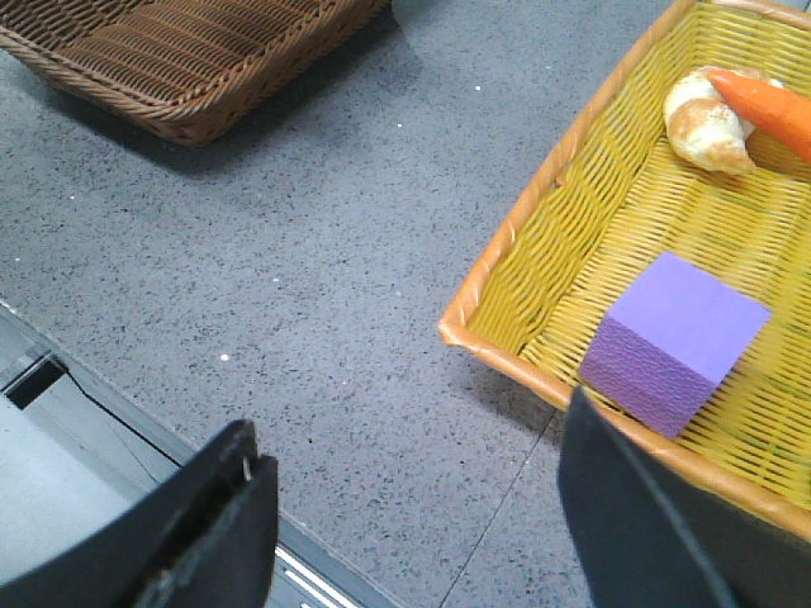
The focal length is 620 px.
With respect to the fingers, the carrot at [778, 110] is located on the right.
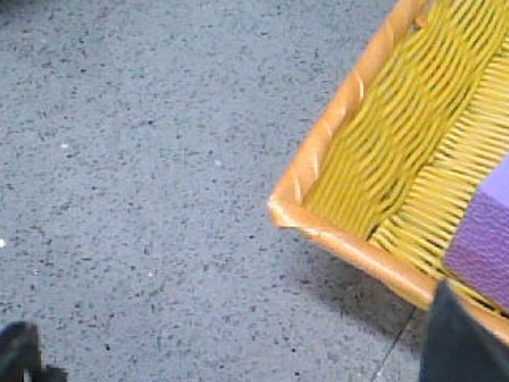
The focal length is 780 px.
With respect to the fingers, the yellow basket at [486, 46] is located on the right.
